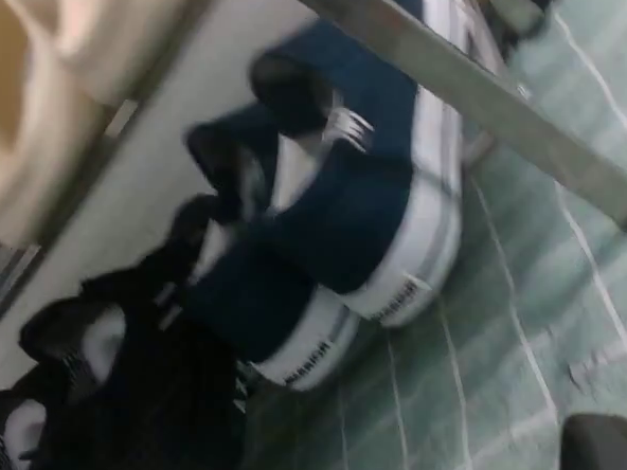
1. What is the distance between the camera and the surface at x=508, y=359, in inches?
It's 18.8 inches away.
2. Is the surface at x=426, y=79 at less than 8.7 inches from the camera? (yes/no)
No.
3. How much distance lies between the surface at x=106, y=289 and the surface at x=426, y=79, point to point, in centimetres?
I get 24.3 centimetres.
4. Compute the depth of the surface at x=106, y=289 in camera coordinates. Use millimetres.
Close to 551 millimetres.
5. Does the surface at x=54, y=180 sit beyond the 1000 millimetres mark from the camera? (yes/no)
No.
